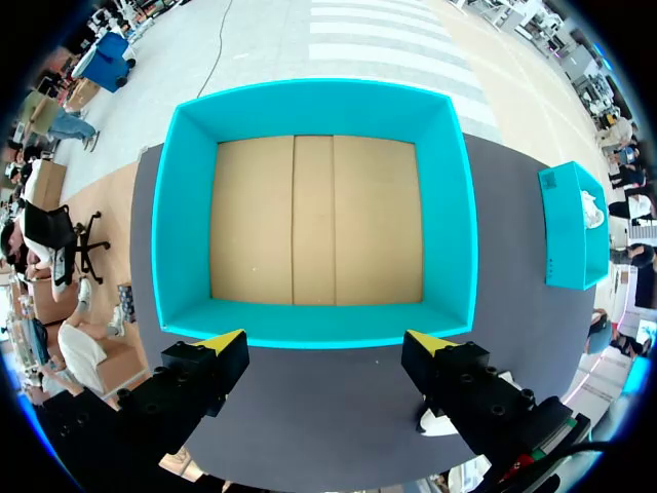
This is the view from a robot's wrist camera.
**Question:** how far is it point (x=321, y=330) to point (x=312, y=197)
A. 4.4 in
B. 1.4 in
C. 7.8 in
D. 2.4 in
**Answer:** C. 7.8 in

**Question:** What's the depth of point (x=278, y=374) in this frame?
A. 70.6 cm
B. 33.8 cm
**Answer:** B. 33.8 cm

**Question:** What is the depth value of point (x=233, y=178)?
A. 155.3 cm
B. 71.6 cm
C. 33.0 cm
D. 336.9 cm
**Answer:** C. 33.0 cm

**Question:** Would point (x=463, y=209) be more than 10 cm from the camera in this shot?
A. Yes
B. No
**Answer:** A. Yes

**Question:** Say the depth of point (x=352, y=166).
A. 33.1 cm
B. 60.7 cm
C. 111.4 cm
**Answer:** A. 33.1 cm

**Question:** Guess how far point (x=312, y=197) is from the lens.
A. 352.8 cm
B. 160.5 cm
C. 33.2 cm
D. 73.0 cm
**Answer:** C. 33.2 cm

